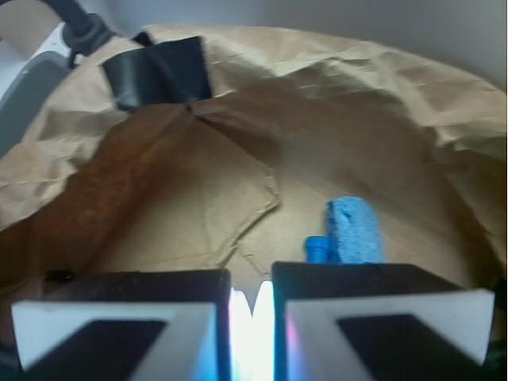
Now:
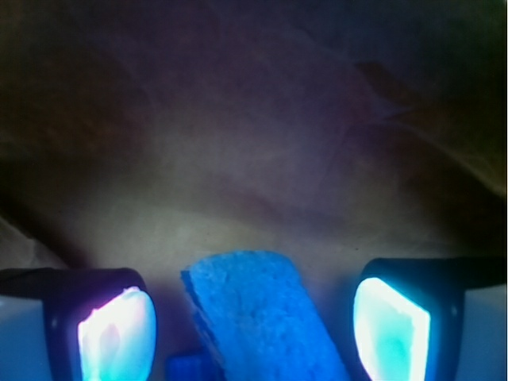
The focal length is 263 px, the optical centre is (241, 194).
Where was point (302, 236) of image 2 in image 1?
[380, 209]
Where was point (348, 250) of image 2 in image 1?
[402, 223]
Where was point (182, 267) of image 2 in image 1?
[317, 205]
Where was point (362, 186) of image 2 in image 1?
[419, 194]
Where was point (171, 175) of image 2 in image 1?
[324, 161]
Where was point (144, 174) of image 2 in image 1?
[310, 156]
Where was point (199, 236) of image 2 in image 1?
[329, 193]
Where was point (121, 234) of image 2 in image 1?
[291, 181]
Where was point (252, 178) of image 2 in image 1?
[364, 174]
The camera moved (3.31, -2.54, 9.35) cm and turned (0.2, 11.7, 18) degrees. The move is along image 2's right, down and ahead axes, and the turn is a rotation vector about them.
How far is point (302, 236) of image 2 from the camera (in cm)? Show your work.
Same point in image 1: (380, 209)
Lens distortion: small
Corrected for the turn = (380, 209) rotated by (-0.2, -11.7, -18) degrees = (316, 176)
Parallax in y = 176 - 236 = -60 px
Pixels from centre = 176 - 194 = -18 px
Depth = (focal length · move down - pixels from centre · move ahead) / parallax = (263 · (-2.54) - (-18) · 9.35) / (-60) = (-668.02 - (-168.3)) / (-60) = -499.72 / (-60) = 8.3 cm
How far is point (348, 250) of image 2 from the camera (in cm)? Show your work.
Same point in image 1: (402, 223)
Lens distortion: small
Corrected for the turn = (402, 223) rotated by (-0.2, -11.7, -18) degrees = (337, 183)
Parallax in y = 183 - 250 = -67 px
Pixels from centre = 183 - 194 = -11 px
Depth = (focal length · move down - pixels from centre · move ahead) / parallax = (263 · (-2.54) - (-11) · 9.35) / (-67) = (-668.02 - (-102.85)) / (-67) = -565.17 / (-67) = 8.4 cm
